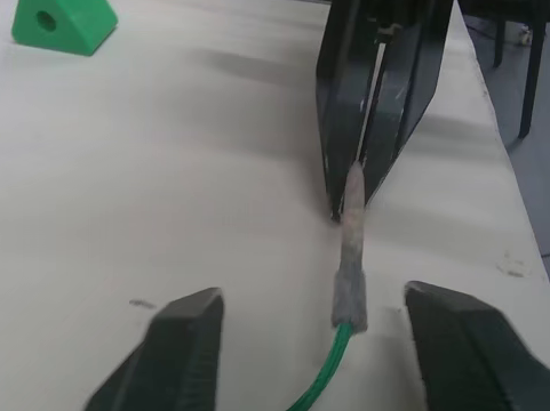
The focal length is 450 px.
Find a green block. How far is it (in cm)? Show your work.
Location: (68, 18)
Opposite edges: (17, 7), (116, 24)
Apparent span = √((116 - 17)² + (24 - 7)²) = 100 px
Physical span ≈ 3.6 cm
Distance = focal length · physical span / apparent span = 450 · 3.6 / 100 = 16.2 cm
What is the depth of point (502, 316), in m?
0.073
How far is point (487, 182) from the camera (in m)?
0.147
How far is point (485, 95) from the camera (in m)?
0.184
